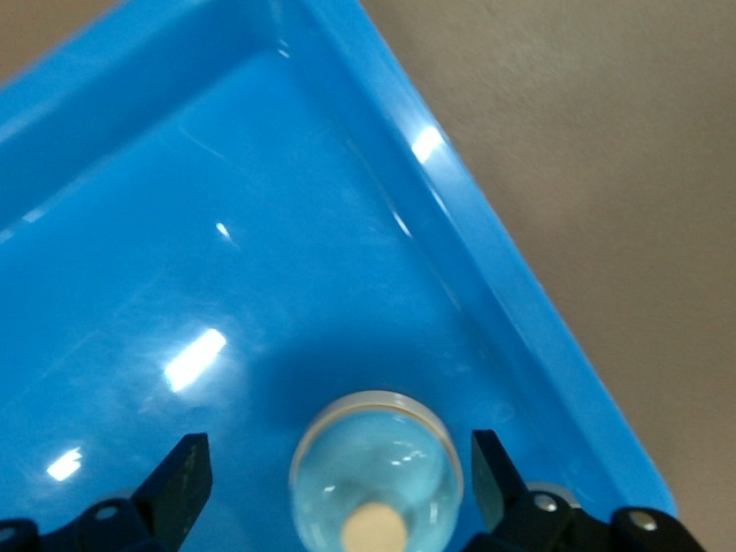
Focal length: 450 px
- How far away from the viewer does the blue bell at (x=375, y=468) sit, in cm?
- Approx. 13.8 cm
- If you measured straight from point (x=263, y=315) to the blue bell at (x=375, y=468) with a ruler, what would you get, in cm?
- Approx. 7.2 cm
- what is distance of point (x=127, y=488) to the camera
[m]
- Approx. 0.180 m
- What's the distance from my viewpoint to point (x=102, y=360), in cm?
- Approx. 17.8 cm
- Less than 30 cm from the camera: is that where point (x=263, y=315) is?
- Yes
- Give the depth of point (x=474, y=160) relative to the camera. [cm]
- Approx. 17.0 cm
